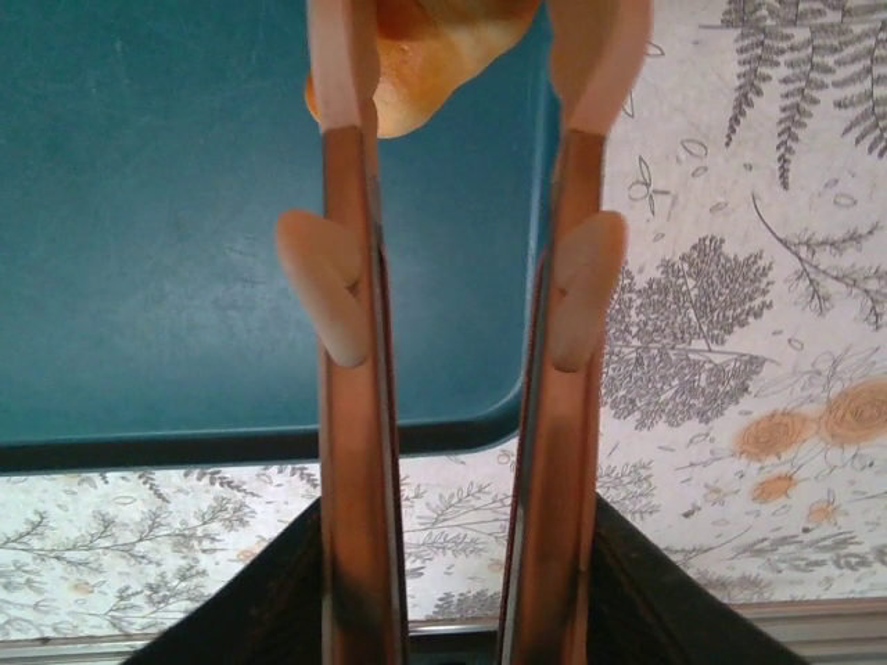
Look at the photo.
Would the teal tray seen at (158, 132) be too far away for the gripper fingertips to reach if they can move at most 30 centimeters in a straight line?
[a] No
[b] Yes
a
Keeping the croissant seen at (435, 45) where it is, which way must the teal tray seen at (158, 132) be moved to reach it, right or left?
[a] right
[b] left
a
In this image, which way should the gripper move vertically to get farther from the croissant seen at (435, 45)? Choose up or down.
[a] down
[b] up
a
